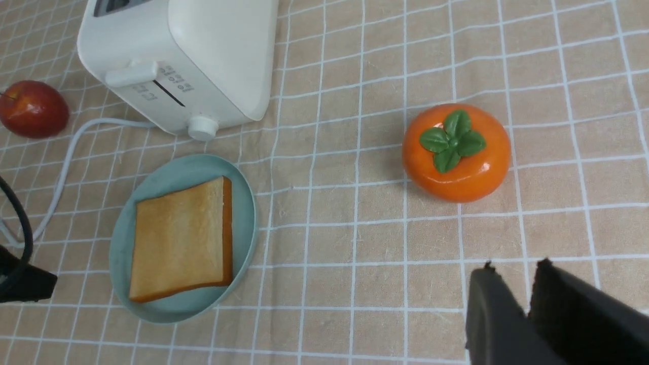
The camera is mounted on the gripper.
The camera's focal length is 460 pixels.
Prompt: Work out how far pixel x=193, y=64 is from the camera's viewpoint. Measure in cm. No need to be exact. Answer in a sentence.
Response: I'd say 40 cm.

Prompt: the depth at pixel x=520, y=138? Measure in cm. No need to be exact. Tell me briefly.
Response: Somewhere near 41 cm.

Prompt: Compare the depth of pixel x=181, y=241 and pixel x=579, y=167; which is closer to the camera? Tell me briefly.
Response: Pixel x=579, y=167, by the look of it.

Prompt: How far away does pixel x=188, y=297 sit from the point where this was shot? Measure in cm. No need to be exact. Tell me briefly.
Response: Roughly 47 cm from the viewpoint.

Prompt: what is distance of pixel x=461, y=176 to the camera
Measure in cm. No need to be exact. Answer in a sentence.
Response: It's roughly 36 cm from the lens.

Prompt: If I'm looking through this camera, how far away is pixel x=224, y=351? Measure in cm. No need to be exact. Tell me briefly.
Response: 44 cm from the camera.

